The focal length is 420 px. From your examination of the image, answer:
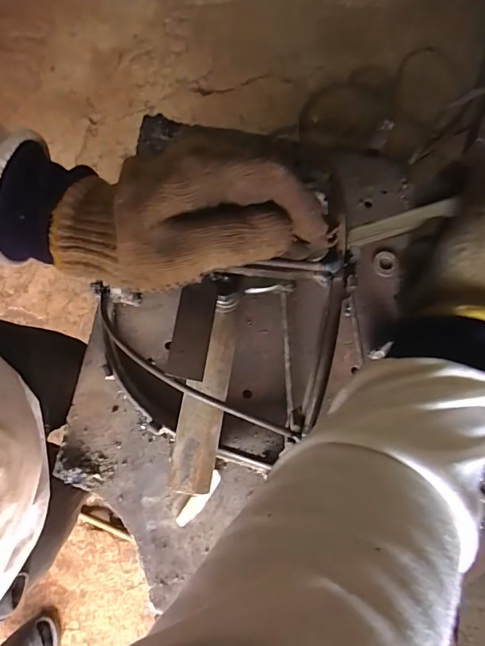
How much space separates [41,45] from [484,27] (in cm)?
139.6

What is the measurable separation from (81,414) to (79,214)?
18.5 centimetres

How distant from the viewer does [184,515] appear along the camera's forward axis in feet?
1.08

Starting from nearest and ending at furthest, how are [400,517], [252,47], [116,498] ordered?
[400,517] → [116,498] → [252,47]

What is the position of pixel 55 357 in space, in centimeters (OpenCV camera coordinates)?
(-28.2, 5.2, 62.6)

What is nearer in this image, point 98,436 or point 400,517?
point 400,517

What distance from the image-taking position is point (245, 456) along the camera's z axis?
0.33 metres

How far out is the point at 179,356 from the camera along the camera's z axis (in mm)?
268

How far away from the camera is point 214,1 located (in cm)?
138.9

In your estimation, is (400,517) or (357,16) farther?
(357,16)

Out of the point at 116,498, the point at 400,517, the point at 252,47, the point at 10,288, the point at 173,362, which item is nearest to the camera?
the point at 400,517

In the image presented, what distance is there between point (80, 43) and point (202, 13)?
421mm

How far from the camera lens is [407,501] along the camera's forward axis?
0.594 ft

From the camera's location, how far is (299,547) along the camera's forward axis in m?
0.17

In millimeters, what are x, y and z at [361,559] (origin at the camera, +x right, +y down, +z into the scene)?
(47, 94, 165)

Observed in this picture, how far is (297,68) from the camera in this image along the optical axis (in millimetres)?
1346

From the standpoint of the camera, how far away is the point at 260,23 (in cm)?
137.8

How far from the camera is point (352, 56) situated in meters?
1.34

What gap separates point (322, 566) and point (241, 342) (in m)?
0.22

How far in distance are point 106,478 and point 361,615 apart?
0.783 feet

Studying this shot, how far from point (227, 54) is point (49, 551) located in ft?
4.77

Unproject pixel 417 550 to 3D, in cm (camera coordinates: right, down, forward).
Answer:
(7.1, 9.2, 16.8)

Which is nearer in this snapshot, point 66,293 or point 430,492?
point 430,492
